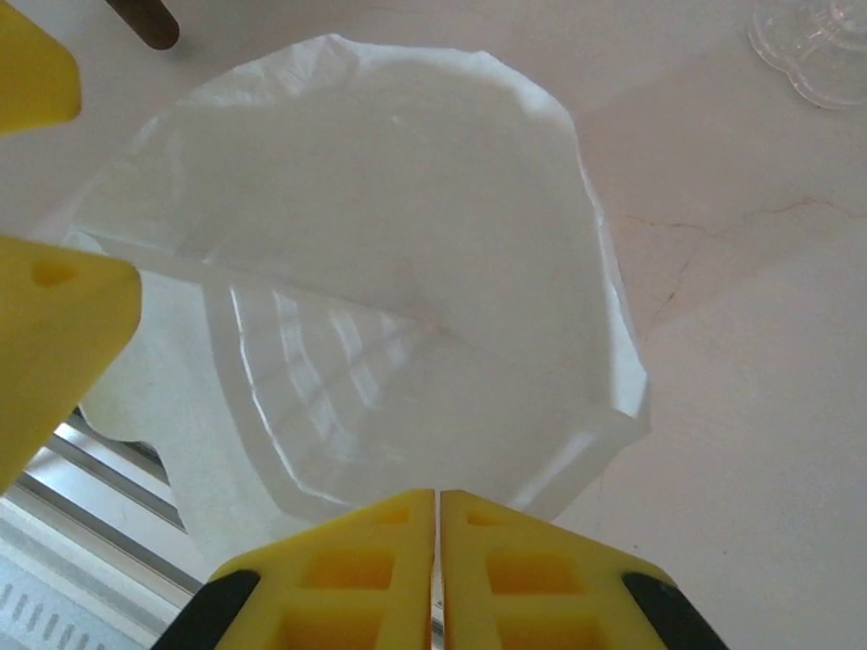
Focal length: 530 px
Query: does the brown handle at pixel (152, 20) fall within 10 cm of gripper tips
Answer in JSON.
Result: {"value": false}
